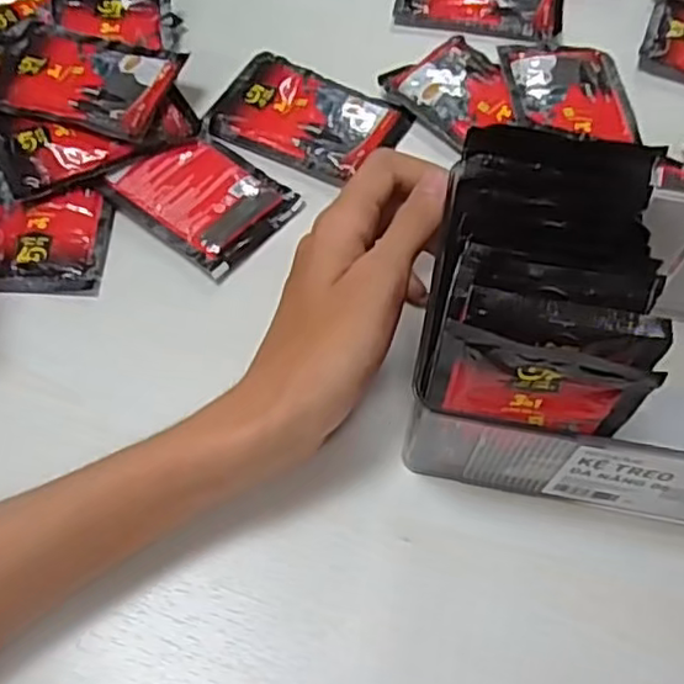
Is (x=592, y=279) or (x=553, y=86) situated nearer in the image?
(x=592, y=279)

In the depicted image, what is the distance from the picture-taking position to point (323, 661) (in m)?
0.28

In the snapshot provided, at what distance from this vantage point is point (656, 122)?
1.407 ft

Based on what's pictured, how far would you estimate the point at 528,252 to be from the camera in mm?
269

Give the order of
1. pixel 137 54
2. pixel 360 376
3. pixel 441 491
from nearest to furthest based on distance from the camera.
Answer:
1. pixel 360 376
2. pixel 441 491
3. pixel 137 54

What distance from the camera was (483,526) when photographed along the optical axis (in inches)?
12.46

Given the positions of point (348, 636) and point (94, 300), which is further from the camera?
point (94, 300)

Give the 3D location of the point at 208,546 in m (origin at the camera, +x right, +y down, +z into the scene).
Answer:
(-0.055, 0.085, 0.304)

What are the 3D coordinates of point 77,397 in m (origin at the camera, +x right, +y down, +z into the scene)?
(-0.120, 0.025, 0.336)

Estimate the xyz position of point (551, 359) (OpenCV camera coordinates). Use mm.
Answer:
(67, 6, 240)

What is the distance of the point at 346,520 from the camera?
1.021ft

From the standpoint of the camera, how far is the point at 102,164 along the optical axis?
15.38 inches

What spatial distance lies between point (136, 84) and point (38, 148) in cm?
6.1

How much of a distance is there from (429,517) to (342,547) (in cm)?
4.1

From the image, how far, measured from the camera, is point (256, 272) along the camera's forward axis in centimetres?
37.5

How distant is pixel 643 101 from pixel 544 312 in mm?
249

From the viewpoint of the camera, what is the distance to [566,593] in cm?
30.1

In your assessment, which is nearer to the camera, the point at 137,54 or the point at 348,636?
the point at 348,636

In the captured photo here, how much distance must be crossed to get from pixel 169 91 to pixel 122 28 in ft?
0.20

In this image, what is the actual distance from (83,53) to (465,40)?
0.716 feet

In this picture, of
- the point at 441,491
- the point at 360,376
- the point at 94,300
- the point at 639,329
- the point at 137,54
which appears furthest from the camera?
the point at 137,54

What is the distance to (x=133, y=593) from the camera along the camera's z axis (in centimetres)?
29.4

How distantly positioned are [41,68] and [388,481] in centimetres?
29.0
